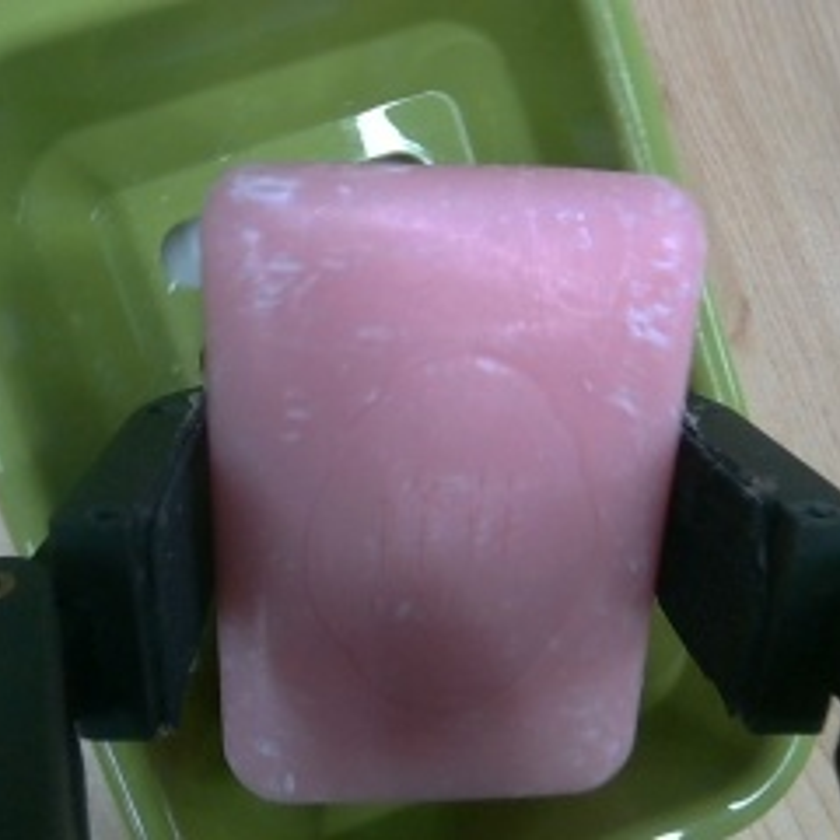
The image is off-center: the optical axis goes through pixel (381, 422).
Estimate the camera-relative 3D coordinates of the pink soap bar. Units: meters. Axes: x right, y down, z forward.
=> (0.006, -0.010, 0.064)
